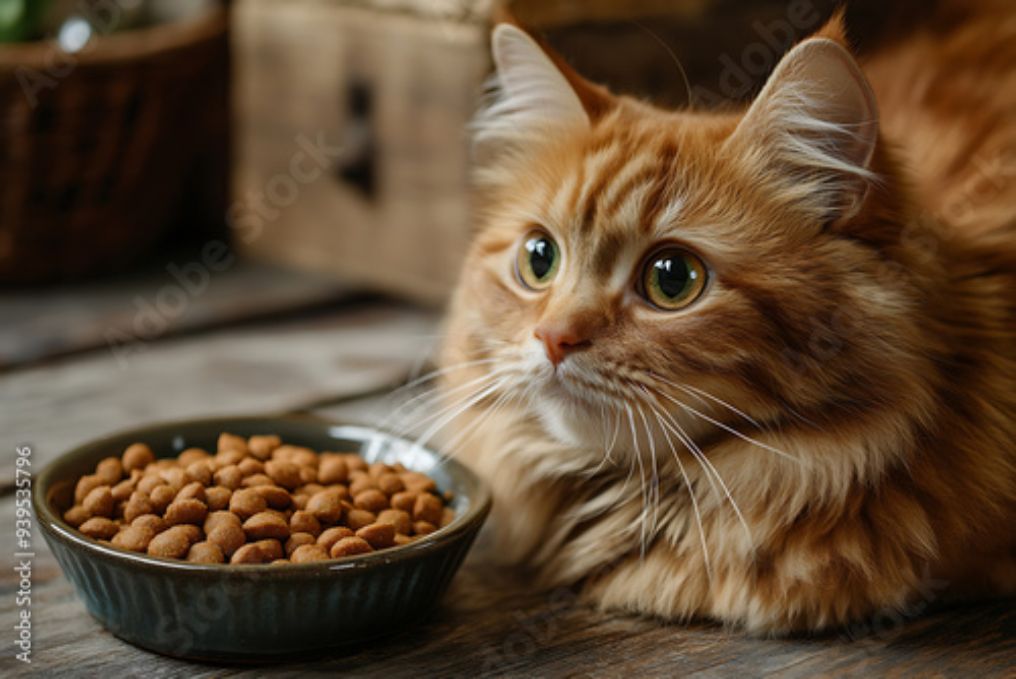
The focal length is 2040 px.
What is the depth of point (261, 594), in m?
0.612
